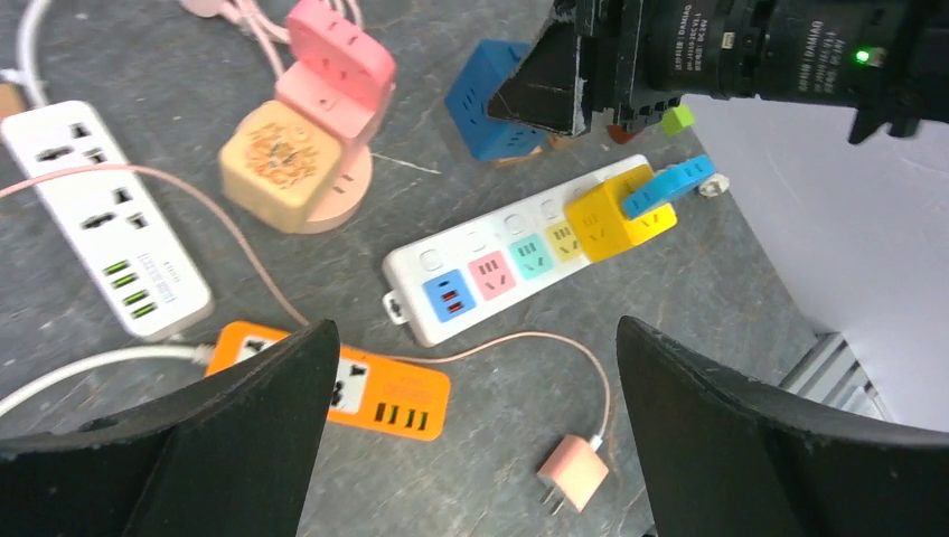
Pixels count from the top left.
1. If one person said the yellow adapter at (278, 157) is left of the white socket strip at (476, 267) and another said the white socket strip at (476, 267) is left of the yellow adapter, which claim would be right, the first claim or the second claim? Answer in JSON.
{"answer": "the first claim"}
2. After turning the image 90 degrees clockwise, is the white socket strip at (476, 267) below or above the blue plug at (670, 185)? Answer in JSON.
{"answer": "above"}
3. If this photo were rotated a quarter turn clockwise, would the yellow adapter end up below or above the blue plug? Answer in JSON.
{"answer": "above"}
